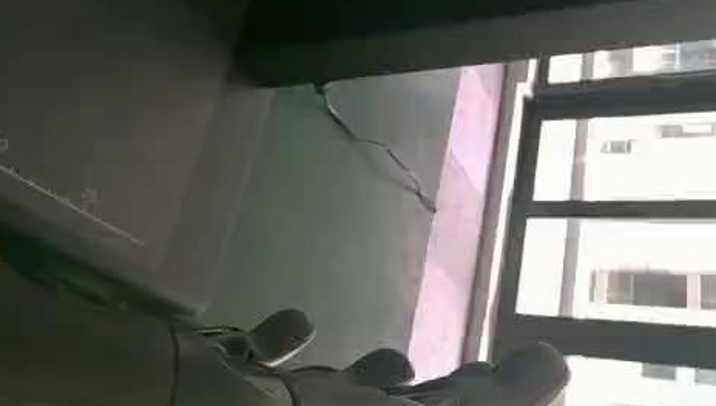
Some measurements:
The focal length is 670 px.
Question: What depth does the camera see the spot at x=204, y=64 at? No need to be exact.
Answer: Roughly 0.37 meters.

Question: Need to know the nearer one: the spot at x=627, y=16 or the spot at x=192, y=243.
Answer: The spot at x=627, y=16.

Question: Would you say the spot at x=596, y=349 is behind the spot at x=131, y=104, depth-wise, from the camera's view? Reply YES or NO.
Answer: YES.

Question: What's the z-distance of the spot at x=375, y=241 from the camera? No need to be exact.
Answer: Roughly 0.60 meters.

Question: How far do you reckon the spot at x=375, y=241 is from the spot at x=596, y=349? No need to be exact.
Answer: Roughly 1.75 meters.

Question: how far away is the spot at x=355, y=108 from the camera in this shot
No need to be exact.
Answer: Roughly 0.56 meters.

